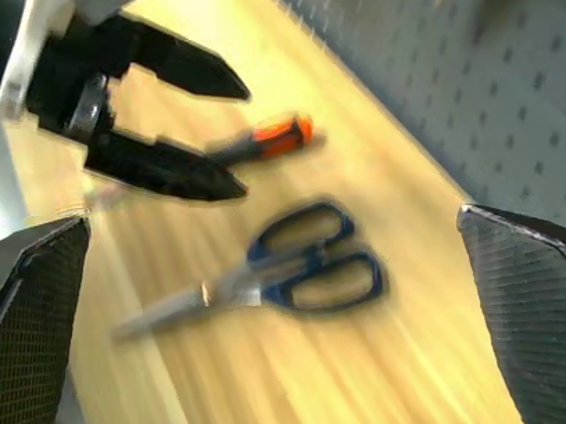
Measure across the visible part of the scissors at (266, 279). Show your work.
Actual size: about 16.9 cm
Edge pixels: (114, 333), (362, 245)
Apparent size = sqrt((362 - 114)^2 + (333 - 245)^2) = 263 px
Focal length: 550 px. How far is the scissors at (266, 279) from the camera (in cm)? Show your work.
Depth = focal length * actual size / apparent size = 550 * 16.9 / 263 = 35.3 cm
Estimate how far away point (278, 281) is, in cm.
34.8
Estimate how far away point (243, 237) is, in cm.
37.5
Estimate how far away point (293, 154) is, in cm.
41.9
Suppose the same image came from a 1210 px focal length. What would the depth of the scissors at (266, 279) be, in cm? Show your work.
Depth = focal length * actual size / apparent size = 1210 * 16.9 / 263 = 77.8 cm
